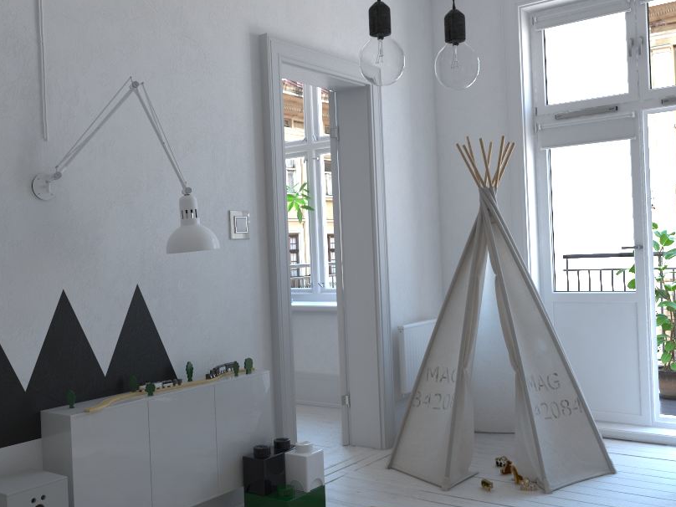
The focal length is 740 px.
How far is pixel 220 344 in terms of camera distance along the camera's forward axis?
3.26 metres

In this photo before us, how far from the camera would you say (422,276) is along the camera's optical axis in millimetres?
4644

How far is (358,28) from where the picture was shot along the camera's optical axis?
4.17m

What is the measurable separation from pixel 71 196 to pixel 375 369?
208 cm

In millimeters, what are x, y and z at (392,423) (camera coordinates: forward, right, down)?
(4241, 315, 974)

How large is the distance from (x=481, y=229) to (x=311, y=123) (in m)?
2.39

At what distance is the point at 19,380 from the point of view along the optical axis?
2.53 metres

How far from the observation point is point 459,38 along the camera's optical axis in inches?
48.2

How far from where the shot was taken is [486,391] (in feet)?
14.3

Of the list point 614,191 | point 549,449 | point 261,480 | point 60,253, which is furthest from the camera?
point 614,191

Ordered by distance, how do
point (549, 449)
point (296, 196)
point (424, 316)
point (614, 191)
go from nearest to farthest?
1. point (549, 449)
2. point (614, 191)
3. point (424, 316)
4. point (296, 196)

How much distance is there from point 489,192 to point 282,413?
5.11ft

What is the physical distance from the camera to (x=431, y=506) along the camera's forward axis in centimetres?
324

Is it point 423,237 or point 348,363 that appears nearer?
point 348,363

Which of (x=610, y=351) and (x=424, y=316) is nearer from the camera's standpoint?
(x=610, y=351)

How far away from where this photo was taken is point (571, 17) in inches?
173

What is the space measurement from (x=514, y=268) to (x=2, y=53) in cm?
253

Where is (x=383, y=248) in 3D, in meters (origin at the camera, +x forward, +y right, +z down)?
(4.22, 0.26, -0.03)

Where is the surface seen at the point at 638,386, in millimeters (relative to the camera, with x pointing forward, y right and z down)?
(4229, 1732, 763)

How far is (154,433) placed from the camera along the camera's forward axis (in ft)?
9.01

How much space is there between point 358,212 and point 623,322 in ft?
5.48

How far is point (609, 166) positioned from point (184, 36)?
2.55 m

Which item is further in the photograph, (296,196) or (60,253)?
(296,196)
